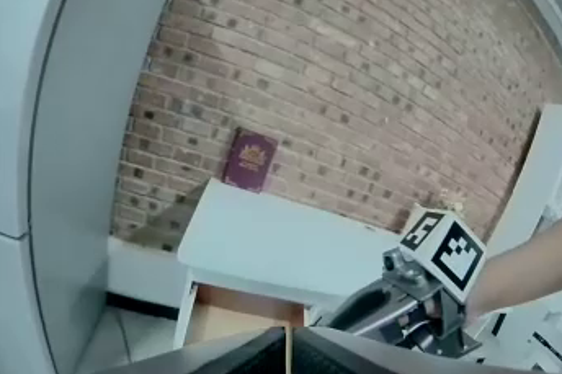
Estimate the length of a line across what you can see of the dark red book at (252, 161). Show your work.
Real size ≈ 15.2 cm
Opposite edges: (230, 154), (268, 167)
Size in the image = sqrt((268 - 230)^2 + (167 - 154)^2) = 40 px
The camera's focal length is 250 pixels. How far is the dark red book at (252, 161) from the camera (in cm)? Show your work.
Depth = focal length * real size / size in the image = 250 * 15.2 / 40 = 95.0 cm
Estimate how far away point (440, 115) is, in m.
1.043
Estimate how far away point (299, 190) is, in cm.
103.7
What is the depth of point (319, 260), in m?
0.617
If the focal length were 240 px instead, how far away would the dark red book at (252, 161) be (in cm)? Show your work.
Depth = focal length * real size / size in the image = 240 * 15.2 / 40 = 91.2 cm
